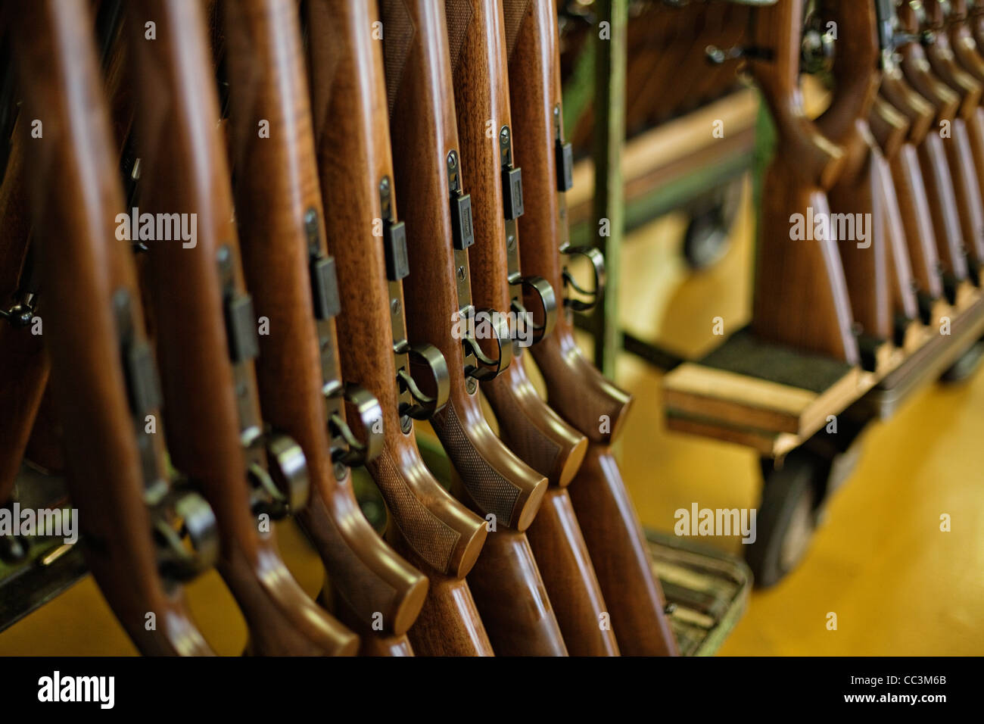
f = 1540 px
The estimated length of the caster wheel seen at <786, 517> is 0.20 m.
